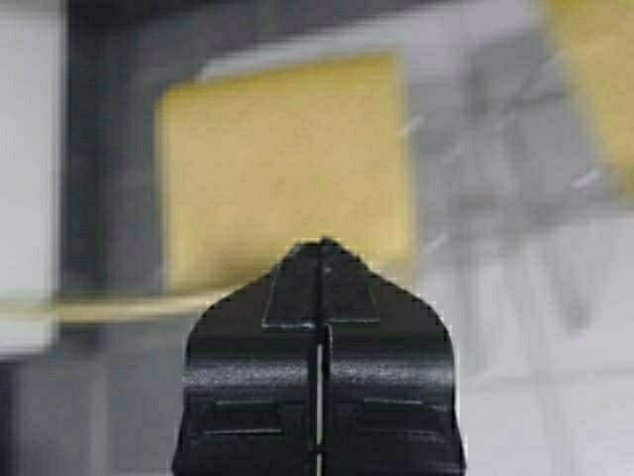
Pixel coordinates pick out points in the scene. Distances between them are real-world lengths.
### How far do you reckon pixel x=386, y=79 is from pixel x=607, y=81? Roughly is fine.
Approximately 0.3 m

### How far do you reckon pixel x=59, y=146 is from pixel x=56, y=28? Roughly is fine.
Approximately 0.3 m

### How far do you reckon pixel x=143, y=262 is from pixel x=309, y=232? Roughly is fine.
Approximately 0.7 m

### Given pixel x=386, y=79 and pixel x=73, y=258, return the one farther from the camera.
Pixel x=73, y=258

### Check whether the distance from the camera to pixel x=56, y=28 exceeds 2 m. Write 1 for yes and 0 for no.
0

### What distance is pixel x=309, y=232 from the camera at? Roughly is fine.
Approximately 0.9 m

### is pixel x=143, y=262 behind pixel x=607, y=81 depth-wise
Write 1 for yes and 0 for no.
1

